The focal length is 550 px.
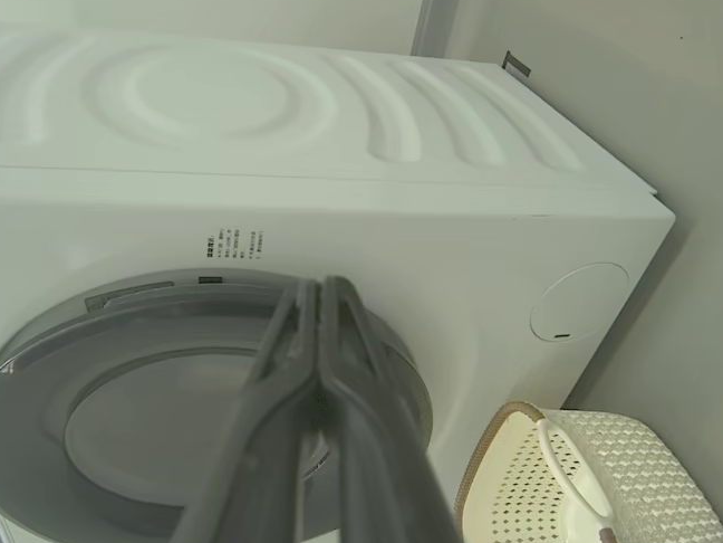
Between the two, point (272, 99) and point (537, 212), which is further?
point (272, 99)

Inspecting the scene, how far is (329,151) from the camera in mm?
507

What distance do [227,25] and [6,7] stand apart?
1.155 feet

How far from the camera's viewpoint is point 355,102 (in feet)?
1.986

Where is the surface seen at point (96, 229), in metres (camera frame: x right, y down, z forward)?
(-0.202, -0.032, 0.407)

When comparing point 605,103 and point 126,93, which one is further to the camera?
point 605,103

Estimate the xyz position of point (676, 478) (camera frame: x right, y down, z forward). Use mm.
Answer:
(293, 192, 547)

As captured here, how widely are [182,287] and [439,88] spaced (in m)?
0.426

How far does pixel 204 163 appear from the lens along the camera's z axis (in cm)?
44.9

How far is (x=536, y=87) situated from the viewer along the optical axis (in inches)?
31.25

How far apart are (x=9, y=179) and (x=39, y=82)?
16.9cm

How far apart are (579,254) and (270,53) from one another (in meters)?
0.437

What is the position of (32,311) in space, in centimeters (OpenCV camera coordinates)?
(-27.5, 3.4, 44.8)

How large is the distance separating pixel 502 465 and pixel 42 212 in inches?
22.52

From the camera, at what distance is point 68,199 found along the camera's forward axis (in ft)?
1.269

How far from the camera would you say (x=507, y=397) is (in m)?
0.661

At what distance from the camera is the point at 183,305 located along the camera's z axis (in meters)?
0.424

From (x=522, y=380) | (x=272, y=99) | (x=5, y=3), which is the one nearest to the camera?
(x=272, y=99)

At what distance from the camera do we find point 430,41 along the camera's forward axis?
986 mm

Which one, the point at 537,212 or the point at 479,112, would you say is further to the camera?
the point at 479,112

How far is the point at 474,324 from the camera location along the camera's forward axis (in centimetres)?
56.5

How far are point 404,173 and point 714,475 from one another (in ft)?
1.288

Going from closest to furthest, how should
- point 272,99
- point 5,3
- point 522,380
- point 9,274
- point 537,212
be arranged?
point 9,274 < point 537,212 < point 272,99 < point 522,380 < point 5,3
